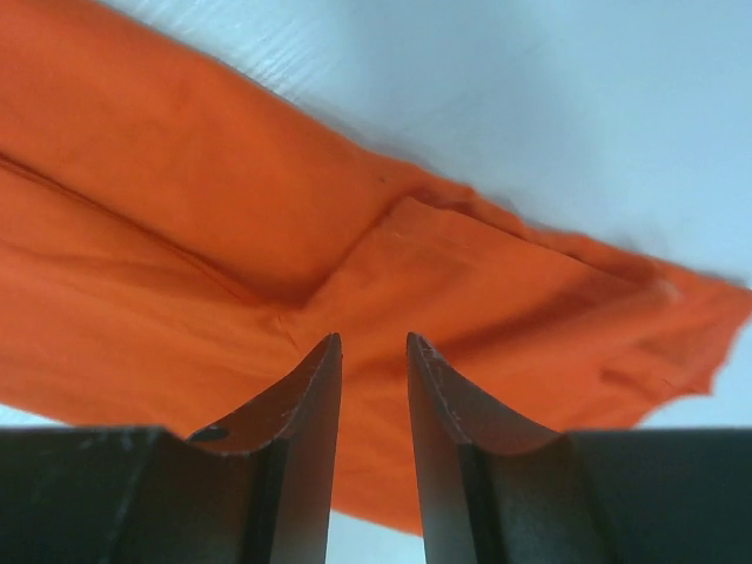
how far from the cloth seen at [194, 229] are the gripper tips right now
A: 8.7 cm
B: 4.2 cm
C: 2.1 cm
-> A
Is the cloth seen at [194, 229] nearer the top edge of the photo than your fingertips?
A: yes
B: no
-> A
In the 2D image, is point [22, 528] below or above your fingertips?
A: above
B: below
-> B
